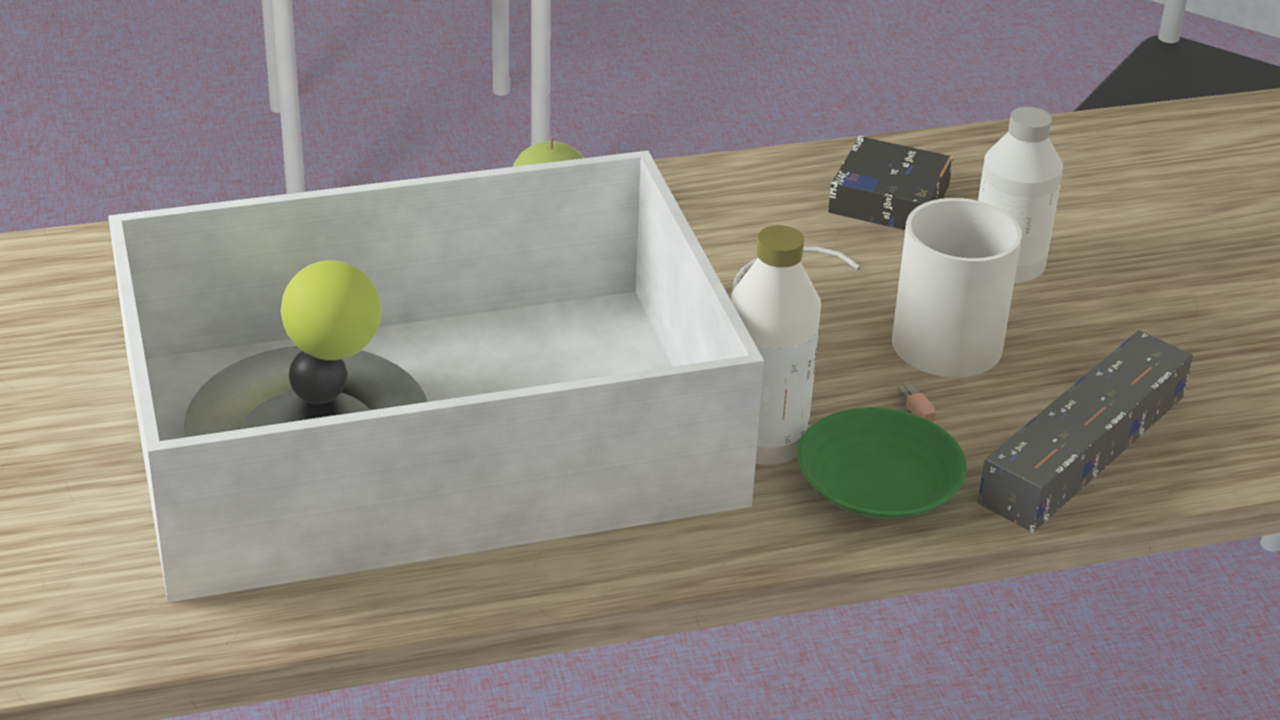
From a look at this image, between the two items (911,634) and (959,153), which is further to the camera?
(911,634)

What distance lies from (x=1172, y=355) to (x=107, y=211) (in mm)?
2227

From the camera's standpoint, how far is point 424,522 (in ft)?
4.413

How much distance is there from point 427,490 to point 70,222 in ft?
7.081

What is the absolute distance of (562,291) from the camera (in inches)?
62.49

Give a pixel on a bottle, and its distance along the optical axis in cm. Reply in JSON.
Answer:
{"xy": [781, 339], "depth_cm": 139.0}

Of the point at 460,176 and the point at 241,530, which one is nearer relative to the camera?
the point at 241,530

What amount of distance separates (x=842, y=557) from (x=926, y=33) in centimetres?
267.8

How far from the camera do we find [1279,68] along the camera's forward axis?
2.899 m

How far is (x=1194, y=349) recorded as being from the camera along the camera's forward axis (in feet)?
5.170

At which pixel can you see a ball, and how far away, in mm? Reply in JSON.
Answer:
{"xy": [331, 310], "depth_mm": 1412}

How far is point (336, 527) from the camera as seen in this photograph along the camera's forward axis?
1327 millimetres

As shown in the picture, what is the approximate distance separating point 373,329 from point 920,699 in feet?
4.304

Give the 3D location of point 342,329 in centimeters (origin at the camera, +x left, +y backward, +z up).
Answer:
(19.6, -141.6, 2.0)

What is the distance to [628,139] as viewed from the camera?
3.589 m

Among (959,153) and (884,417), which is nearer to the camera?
(884,417)

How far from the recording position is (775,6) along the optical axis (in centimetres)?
399.4

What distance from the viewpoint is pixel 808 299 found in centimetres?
139.1

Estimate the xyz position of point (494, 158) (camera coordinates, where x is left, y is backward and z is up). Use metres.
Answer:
(0.239, -3.526, 0.331)
